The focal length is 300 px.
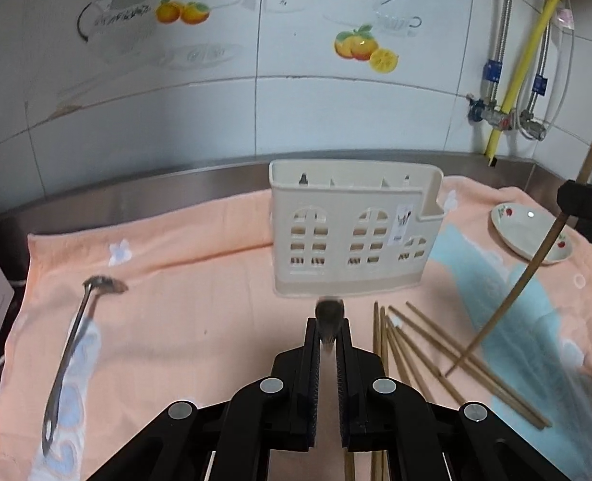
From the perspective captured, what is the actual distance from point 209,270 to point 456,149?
0.468 meters

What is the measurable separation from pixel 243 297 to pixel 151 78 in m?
0.290

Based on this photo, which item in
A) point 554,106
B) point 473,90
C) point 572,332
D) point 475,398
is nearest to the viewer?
point 475,398

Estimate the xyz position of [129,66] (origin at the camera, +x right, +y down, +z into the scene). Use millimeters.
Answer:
(-207, -209, 270)

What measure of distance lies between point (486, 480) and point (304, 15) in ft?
1.375

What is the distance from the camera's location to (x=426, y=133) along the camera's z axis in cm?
43.9

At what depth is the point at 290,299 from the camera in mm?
339

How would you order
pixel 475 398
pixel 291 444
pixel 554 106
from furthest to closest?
pixel 554 106, pixel 475 398, pixel 291 444

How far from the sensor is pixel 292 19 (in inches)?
11.46

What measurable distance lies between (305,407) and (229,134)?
35.8 cm

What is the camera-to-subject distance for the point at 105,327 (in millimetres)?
281

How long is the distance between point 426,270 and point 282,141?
0.885ft

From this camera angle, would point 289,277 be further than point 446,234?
No

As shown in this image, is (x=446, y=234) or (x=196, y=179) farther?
(x=446, y=234)

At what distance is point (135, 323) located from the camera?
0.959 ft

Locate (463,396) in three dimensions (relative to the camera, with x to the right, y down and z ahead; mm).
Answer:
(164, 156, 231)

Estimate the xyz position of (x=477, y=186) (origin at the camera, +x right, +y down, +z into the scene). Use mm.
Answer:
(341, -107, 482)

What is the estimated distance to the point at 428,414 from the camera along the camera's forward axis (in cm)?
6.2

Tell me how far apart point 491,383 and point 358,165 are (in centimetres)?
28.4

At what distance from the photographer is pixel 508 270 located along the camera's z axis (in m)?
0.383

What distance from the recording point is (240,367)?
26.5cm

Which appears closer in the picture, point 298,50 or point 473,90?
point 298,50

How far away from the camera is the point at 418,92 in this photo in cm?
39.0
